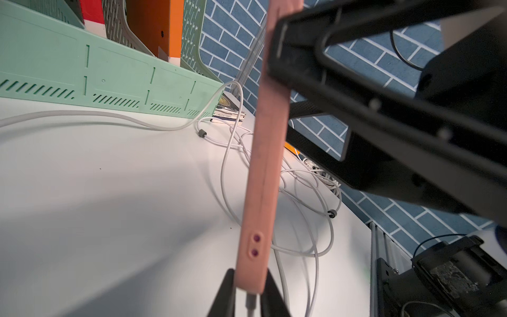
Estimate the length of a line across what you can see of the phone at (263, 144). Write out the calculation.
Real size ≈ 1.2 cm
Endpoints: (252, 143), (283, 147)
Apparent size = √((283 - 252)² + (147 - 143)²) = 31 px
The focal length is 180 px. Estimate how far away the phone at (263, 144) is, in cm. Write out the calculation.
Distance = focal length × real size / apparent size = 180 × 1.2 / 31 = 7.0 cm
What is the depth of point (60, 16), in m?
0.23
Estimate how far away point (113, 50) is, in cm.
21.2
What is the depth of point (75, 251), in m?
0.13
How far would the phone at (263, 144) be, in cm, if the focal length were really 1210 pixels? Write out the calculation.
Distance = focal length × real size / apparent size = 1210 × 1.2 / 31 = 46.8 cm
